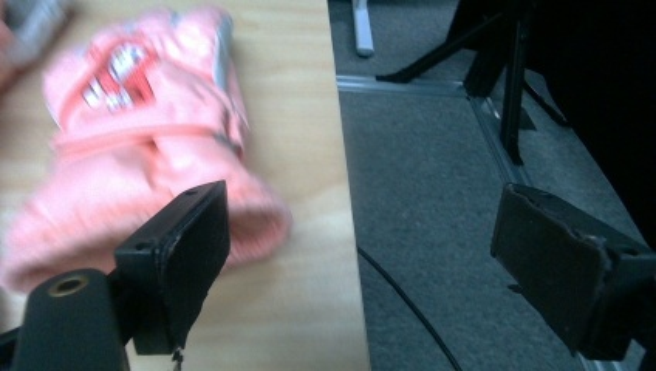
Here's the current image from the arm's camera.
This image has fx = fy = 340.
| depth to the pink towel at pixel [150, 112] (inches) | 5 |
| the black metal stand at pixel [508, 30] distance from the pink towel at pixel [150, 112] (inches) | 48 |
